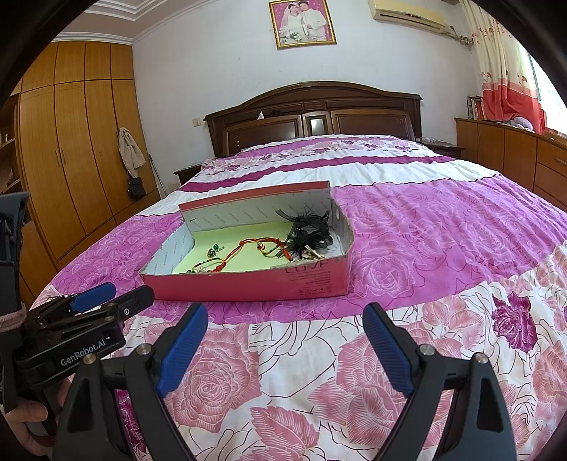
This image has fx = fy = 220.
**Need depth of pixel [369, 80] from the camera. Round it.**
1.4 metres

**distance camera pixel [266, 88]
Round it.**
1.6 metres

**Quick one: pixel [307, 72] or pixel [231, 178], which is farther out from the camera?**
Pixel [307, 72]

**How far does pixel [259, 99] lie from the point of view of this shot? Round it.**
1.6 metres

**Which of the two, pixel [188, 138] or pixel [375, 127], is further from the camera?**
Pixel [188, 138]

